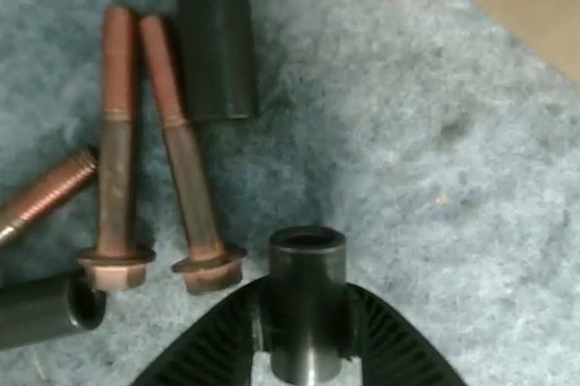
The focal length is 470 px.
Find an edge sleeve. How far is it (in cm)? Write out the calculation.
Pixel: (32, 313)
Endpoints: (35, 281), (49, 340)
Span in pixels = sqrt((49 - 35)^2 + (340 - 281)^2) = 61 px
Actual span: about 1.7 cm
Distance = focal length * actual span / span in pixels = 470 * 1.7 / 61 = 13.1 cm
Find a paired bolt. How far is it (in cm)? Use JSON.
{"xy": [116, 186], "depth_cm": 12.6}
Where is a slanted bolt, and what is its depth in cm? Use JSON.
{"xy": [43, 198], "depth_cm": 13.1}
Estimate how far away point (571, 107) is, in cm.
12.9
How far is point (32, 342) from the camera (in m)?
0.133
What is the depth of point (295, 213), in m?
0.137
